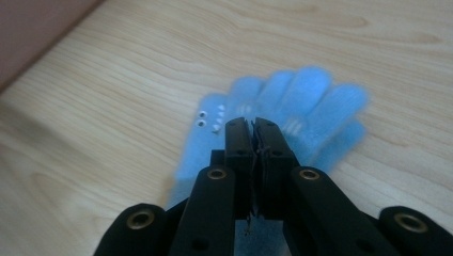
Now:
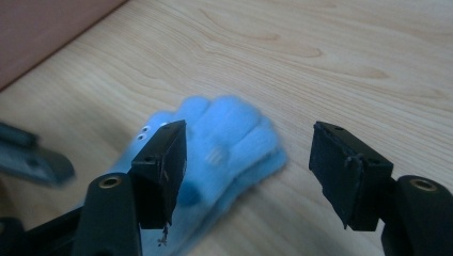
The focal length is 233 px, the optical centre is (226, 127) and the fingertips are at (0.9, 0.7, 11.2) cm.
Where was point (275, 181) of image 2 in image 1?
[358, 156]
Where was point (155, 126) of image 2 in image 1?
[212, 110]
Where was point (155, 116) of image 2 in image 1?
[206, 101]
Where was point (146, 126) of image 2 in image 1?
[201, 111]
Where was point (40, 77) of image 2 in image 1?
[45, 72]
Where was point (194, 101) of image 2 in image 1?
[246, 82]
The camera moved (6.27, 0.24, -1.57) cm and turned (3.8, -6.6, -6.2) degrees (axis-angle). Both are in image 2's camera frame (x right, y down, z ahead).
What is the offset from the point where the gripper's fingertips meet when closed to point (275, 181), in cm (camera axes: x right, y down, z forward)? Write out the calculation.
In image 1: (358, 156)
Lens distortion: small
Without the rotation = (358, 156) rotated by (-3.8, 6.6, 6.2) degrees = (393, 192)
Shift in x = 393 − 275 = 118 px
Pixels from centre = 393 − 226 = 167 px
Depth = (focal length × move right − pixels from centre × move ahead) / shift = (233 × 6.27 − 167 × (-1.57)) / 118 = (1460.91 − (-262.19)) / 118 = 1723.1 / 118 = 14.6 cm
Right of the camera = (x − centre x) × depth / focal length = (275 − 226) × 14.6 / 233 = 3.1 cm
Down from the camera = (y − centre y) × depth / focal length = (181 − 127) × 14.6 / 233 = 3.4 cm
Offset = (right, down, depth) − fingertips = (3.1, 3.4, 14.6) − (0.9, 0.7, 11.2) = (2.2, 2.7, 3.4) cm
Between the fingers? no
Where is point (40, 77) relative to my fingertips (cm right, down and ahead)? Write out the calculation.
In image 1: (45, 72)
Lens distortion: small
Without the rotation = (45, 72) rotated by (-3.8, 6.6, 6.2) degrees = (92, 75)
Shift in x = 92 − 40 = 52 px
Pixels from centre = 92 − 226 = -134 px
Depth = (focal length × move right − pixels from centre × move ahead) / shift = (233 × 6.27 − (-134) × (-1.57)) / 52 = (1460.91 − 210.38) / 52 = 1250.53 / 52 = 24.0 cm
Right of the camera ≈ -19.4 cm
Down from the camera ≈ -5.3 cm
Offset = (right, down, depth) − fingertips = (-19.4, -5.3, 24.0) − (0.9, 0.7, 11.2) = (-20.3, -6.0, 12.8) cm
Between the fingers? no
